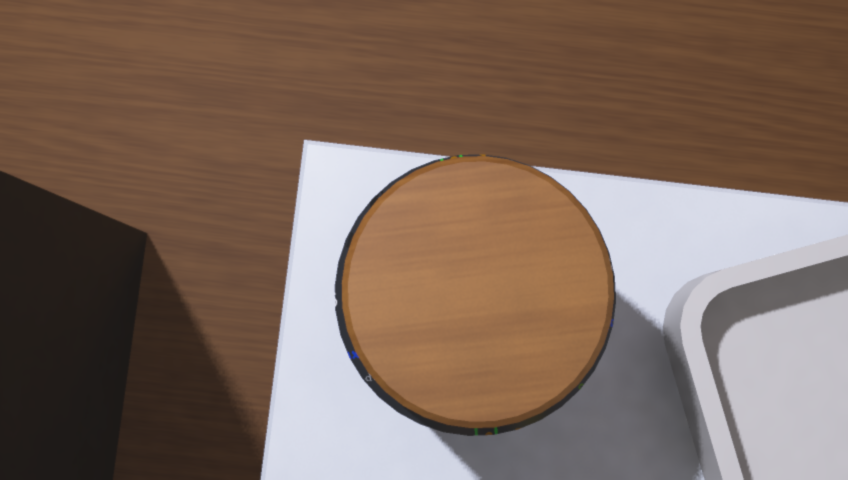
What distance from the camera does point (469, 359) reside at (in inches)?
13.84

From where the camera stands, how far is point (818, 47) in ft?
4.244

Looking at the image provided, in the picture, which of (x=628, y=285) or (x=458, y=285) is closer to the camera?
(x=458, y=285)

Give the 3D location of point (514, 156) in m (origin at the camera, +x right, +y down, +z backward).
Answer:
(0.098, -0.091, -1.283)

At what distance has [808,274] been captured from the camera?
0.482 meters

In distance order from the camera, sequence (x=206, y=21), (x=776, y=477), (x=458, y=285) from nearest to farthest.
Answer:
(x=458, y=285), (x=776, y=477), (x=206, y=21)

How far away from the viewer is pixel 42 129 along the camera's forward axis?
128.6cm

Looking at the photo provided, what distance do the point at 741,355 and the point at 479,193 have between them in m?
0.177

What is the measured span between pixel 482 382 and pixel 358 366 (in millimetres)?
43

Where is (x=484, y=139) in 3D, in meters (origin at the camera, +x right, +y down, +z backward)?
(0.066, -0.109, -1.284)

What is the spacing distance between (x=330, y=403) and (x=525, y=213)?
0.528ft

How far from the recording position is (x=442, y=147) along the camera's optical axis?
1284mm

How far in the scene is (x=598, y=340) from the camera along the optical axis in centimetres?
35.2

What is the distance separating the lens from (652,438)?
47.9 cm

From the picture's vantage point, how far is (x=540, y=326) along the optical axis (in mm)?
352

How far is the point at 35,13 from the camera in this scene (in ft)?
4.258

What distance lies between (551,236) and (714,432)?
13.7 cm

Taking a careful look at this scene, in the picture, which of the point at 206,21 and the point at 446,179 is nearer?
the point at 446,179

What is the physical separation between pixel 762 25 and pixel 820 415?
900 mm

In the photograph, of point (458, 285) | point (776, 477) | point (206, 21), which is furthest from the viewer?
point (206, 21)

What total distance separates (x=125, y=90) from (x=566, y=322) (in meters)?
1.024

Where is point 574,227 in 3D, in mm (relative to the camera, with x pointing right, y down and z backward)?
(45, -4, -355)
